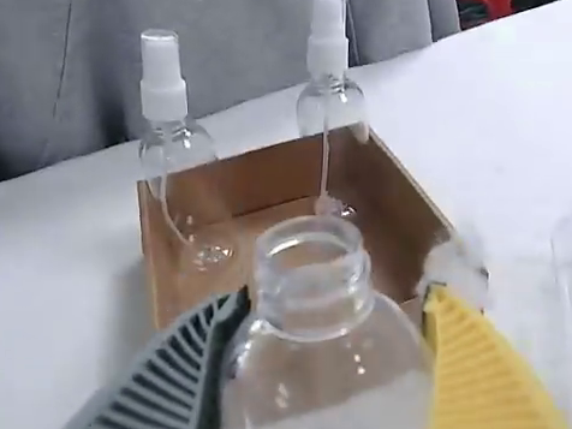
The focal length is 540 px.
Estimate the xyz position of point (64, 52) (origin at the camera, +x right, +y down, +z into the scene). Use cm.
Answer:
(-18.0, -13.2, 44.5)

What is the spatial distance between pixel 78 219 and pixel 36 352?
4.73 inches

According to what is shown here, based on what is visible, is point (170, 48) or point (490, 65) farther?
point (490, 65)

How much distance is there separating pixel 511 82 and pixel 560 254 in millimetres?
211

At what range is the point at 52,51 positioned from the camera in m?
0.440

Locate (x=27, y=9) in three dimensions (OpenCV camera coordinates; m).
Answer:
(-0.197, -0.157, 0.418)

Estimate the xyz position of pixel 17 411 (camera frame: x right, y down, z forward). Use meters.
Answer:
(-0.142, 0.104, 0.297)

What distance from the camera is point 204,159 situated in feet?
1.039

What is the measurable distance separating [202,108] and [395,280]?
260 mm

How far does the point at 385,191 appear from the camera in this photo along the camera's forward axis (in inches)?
14.09

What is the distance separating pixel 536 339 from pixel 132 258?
25.3 cm

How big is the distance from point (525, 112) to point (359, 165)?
15.6 centimetres

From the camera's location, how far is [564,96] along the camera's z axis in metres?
0.431

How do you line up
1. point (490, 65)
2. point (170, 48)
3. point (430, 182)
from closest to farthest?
point (170, 48) < point (430, 182) < point (490, 65)

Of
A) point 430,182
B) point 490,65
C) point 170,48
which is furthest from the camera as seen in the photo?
point 490,65

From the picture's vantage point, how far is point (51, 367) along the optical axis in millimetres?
315

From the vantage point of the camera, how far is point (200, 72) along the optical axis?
0.475 metres

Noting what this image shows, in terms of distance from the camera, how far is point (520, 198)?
349mm

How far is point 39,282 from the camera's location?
37.1 centimetres

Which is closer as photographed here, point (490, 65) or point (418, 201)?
point (418, 201)

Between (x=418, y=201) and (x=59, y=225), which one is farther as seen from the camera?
(x=59, y=225)

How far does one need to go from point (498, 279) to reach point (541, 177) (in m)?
0.101

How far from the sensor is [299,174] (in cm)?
37.1
